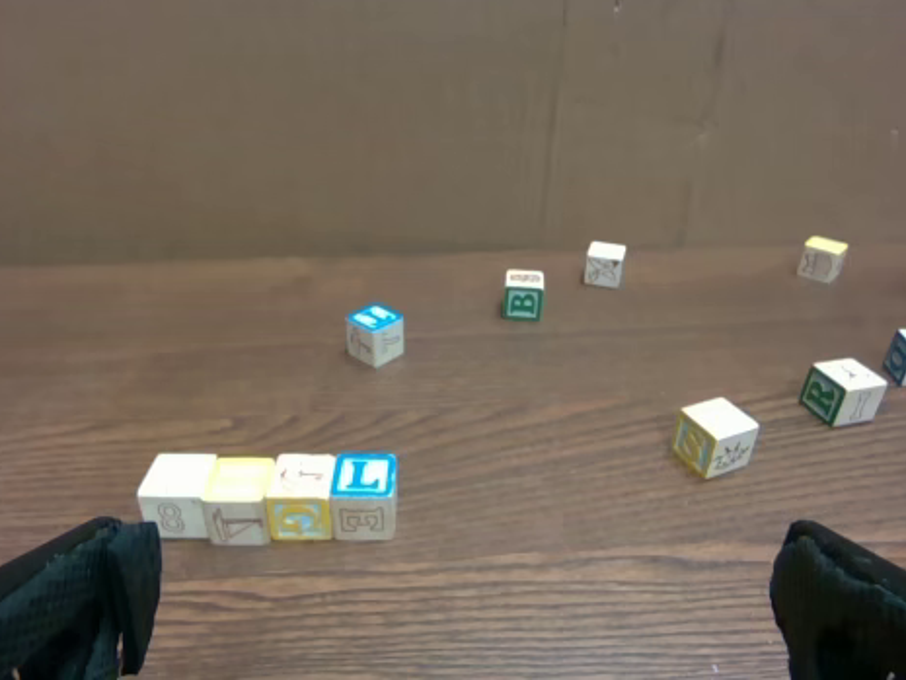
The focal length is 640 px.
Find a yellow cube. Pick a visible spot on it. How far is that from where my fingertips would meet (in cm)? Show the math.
Where the fingertips would meet: pixel (434, 555), depth: about 9.5 cm
Yellow cube: pixel (297, 495), depth: about 29.4 cm
Forward = object depth - fingertip depth = 29.4 - 9.5 = 19.9 cm
Right of the fingertips: about -6.6 cm
Down from the fingertips: about 4.2 cm
Distance = sqrt(forward^2 + right^2 + down^2) = sqrt(19.9^2 + (-6.6)^2 + 4.2^2) = 21.4 cm
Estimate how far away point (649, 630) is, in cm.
26.8
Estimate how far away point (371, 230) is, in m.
0.608
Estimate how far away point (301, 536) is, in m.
0.305
